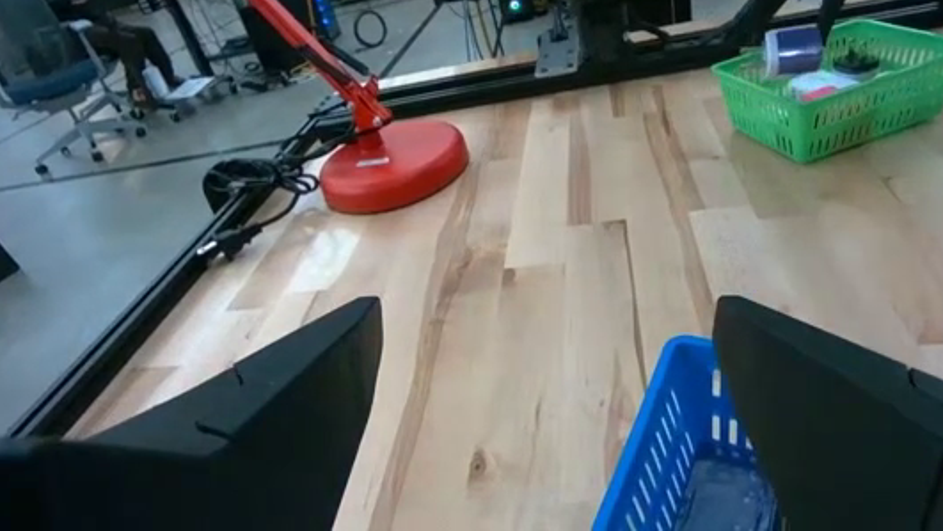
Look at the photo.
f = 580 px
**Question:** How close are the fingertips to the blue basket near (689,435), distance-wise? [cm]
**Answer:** 16.9 cm

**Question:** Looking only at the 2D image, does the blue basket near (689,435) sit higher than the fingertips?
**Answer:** no

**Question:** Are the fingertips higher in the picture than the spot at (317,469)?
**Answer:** yes

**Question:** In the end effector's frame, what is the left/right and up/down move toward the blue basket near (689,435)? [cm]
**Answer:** right by 7.1 cm; down by 11.6 cm

